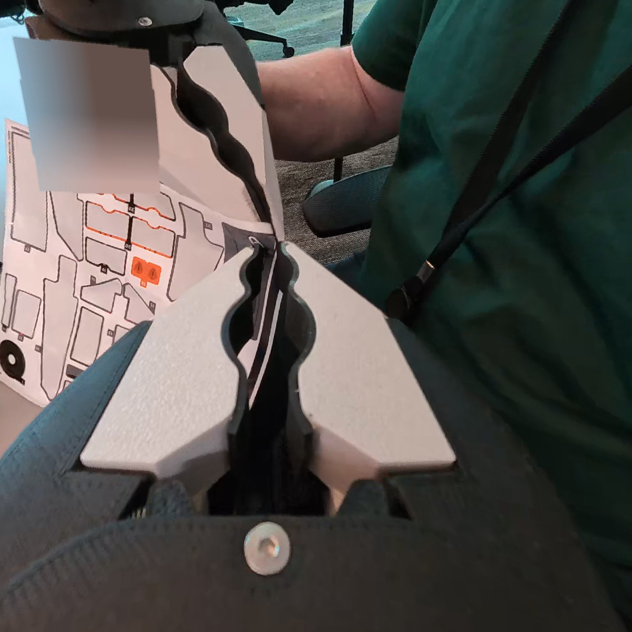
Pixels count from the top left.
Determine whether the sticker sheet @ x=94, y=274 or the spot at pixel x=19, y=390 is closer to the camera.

The sticker sheet @ x=94, y=274

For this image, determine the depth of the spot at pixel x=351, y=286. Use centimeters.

44.7 cm

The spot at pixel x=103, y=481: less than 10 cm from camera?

Yes

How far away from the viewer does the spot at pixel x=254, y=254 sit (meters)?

0.120 m

